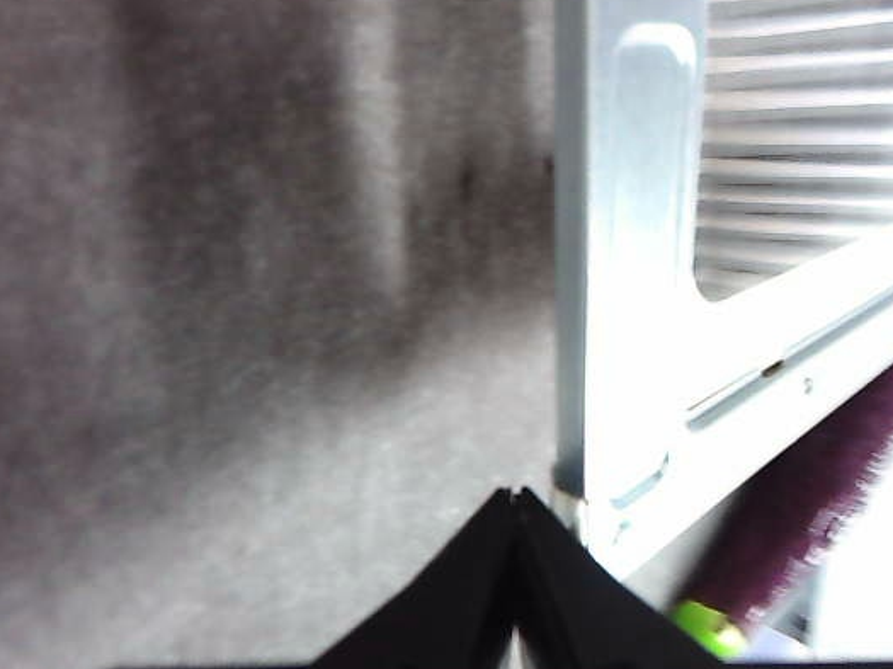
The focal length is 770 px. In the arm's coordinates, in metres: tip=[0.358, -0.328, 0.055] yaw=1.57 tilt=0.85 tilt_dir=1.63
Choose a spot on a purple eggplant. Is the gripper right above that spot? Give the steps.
Purple eggplant: pixel (808, 494)
Where the gripper would land: (363, 470)
Error right in the image ≈ 0.181 m
Error up in the image ≈ -0.070 m
Image right, in the arm's axes = (cos(yaw), sin(yaw)) = (cos(1.57), sin(1.57)) = (0.001, 1.000)
Image up, in the arm's axes = (-sin(yaw), cos(yaw)) = (-1.000, 0.001)
Move = error right * image right + error up * image up = 0.181 * (0.001, 1.000) + (-0.070) * (-1.000, 0.001) = (0.070, 0.181) m
Target = tip + move = (0.358, -0.328) + (0.070, 0.181) = (0.428, -0.147) m
Length of the move = sqrt(0.070^2 + 0.181^2) = 0.194 m
Lined up (within 0.02 m)? 0.194 >= 0.02, so no
